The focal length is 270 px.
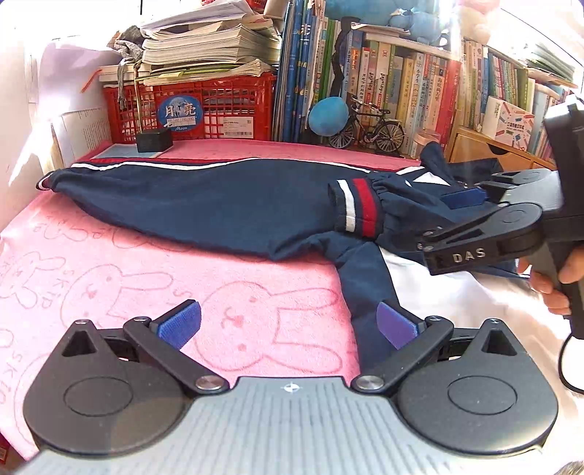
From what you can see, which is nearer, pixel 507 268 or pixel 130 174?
pixel 507 268

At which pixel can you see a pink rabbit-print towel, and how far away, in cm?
[110,277], 20.3 cm

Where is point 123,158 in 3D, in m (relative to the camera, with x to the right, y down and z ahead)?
(-0.272, -0.126, 0.368)

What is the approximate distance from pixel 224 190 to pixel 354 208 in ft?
0.510

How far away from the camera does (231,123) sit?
475 millimetres

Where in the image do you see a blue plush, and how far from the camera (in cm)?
(327, 117), 44.2 cm

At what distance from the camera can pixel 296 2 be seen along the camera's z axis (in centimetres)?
34.4

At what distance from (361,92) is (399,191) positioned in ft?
1.016

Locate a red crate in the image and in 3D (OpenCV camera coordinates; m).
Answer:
(226, 106), at (-0.119, -0.240, 0.454)

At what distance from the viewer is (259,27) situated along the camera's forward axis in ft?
1.234

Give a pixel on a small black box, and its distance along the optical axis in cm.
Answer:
(154, 140), 43.6 cm

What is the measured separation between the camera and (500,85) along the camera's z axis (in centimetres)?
42.4

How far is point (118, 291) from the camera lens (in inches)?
7.55

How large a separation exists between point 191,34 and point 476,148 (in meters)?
0.599

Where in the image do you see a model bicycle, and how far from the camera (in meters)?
[371, 128], 0.497 meters

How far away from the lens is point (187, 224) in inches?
10.11

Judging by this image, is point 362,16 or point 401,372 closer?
point 401,372

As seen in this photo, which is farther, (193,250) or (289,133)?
(289,133)

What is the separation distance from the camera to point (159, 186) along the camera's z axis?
1.056 ft

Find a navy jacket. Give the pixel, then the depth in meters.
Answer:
[204,204], 0.288 meters

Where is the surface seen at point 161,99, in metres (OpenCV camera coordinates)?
(-0.259, -0.272, 0.449)

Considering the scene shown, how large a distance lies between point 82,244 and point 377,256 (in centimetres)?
30.0

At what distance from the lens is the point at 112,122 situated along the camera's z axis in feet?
1.556
